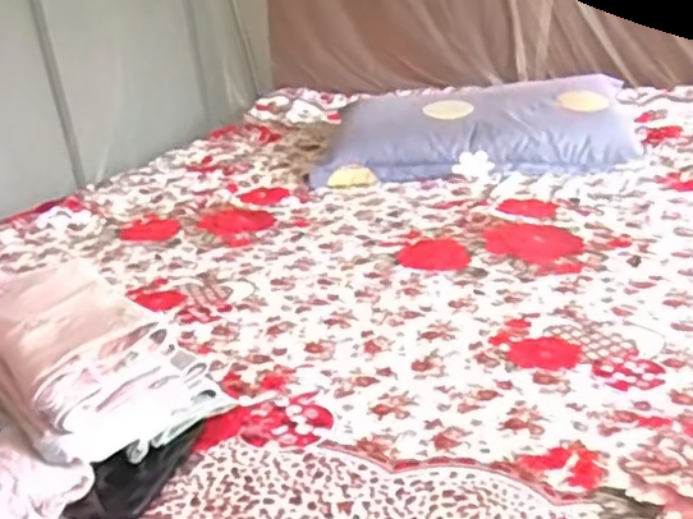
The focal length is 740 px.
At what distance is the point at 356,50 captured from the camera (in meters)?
2.139

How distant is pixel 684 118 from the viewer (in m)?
1.666

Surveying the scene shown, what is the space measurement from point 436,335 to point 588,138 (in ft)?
2.432

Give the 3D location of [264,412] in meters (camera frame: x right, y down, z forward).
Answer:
(-0.090, 0.167, 0.806)

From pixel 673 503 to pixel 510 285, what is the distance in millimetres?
453

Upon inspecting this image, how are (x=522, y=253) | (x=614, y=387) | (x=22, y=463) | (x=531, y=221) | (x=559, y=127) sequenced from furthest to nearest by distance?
(x=559, y=127) > (x=531, y=221) > (x=522, y=253) > (x=614, y=387) > (x=22, y=463)

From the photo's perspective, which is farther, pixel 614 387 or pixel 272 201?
pixel 272 201

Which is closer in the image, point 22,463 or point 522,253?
point 22,463

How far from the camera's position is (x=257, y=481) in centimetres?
69.4

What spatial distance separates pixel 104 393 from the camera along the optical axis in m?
0.681

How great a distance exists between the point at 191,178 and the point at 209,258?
0.479m

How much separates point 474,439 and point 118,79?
1.447m

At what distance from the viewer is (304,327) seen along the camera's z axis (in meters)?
0.982

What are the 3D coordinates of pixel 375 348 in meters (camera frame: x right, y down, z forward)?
(0.036, 0.110, 0.915)

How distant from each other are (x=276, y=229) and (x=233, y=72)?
106.9 centimetres

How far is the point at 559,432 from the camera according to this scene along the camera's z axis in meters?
0.730

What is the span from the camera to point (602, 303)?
96.9 cm

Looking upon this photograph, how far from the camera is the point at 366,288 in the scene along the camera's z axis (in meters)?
1.077

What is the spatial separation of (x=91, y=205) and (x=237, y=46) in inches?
35.20

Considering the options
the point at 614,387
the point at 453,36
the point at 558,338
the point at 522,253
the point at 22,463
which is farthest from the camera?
the point at 453,36

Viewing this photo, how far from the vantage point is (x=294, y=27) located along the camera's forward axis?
2188mm

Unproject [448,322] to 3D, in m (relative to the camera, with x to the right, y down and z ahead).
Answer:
(0.133, 0.083, 0.961)

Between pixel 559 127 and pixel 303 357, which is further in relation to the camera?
pixel 559 127
